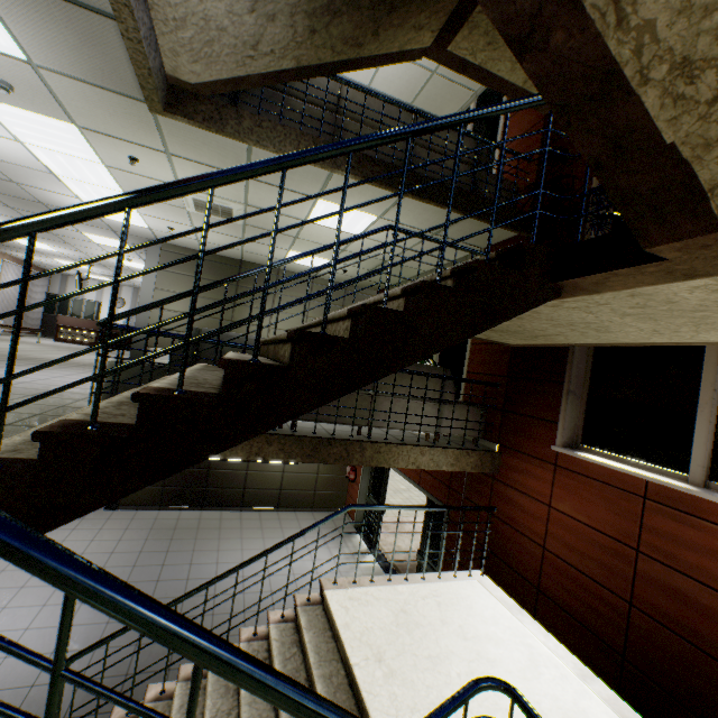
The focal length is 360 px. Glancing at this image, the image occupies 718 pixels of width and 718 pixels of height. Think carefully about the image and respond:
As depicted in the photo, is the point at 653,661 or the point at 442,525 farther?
the point at 442,525

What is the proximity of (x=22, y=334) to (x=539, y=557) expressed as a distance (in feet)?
71.0

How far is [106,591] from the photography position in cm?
75

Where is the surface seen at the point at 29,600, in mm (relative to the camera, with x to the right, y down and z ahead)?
(-5191, 3812, 5660)

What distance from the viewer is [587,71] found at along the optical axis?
1.10 metres

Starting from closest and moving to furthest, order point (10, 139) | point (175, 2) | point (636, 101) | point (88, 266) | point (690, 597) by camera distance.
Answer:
point (636, 101), point (175, 2), point (690, 597), point (10, 139), point (88, 266)

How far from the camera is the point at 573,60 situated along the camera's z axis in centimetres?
110

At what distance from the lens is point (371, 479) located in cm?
993

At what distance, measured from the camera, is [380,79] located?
24.1 feet

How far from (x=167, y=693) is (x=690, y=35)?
5.97 meters

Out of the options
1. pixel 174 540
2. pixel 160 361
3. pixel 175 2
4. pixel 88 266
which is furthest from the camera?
pixel 88 266

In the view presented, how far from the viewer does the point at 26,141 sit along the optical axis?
4930 millimetres

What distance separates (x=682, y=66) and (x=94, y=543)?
33.2ft

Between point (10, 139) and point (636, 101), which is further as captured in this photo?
point (10, 139)

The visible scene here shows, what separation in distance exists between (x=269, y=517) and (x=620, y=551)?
8.35 m

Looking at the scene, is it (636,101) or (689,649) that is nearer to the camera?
(636,101)

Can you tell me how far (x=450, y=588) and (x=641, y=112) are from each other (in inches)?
204

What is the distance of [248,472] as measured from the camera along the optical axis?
391 inches

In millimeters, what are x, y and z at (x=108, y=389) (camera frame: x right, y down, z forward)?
(-2706, 333, 3875)

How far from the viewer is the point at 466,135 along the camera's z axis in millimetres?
5141

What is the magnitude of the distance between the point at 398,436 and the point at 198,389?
3872 mm

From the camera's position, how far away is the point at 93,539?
7559 mm

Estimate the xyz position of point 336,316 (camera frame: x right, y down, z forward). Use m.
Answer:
(-0.13, -0.25, 2.10)
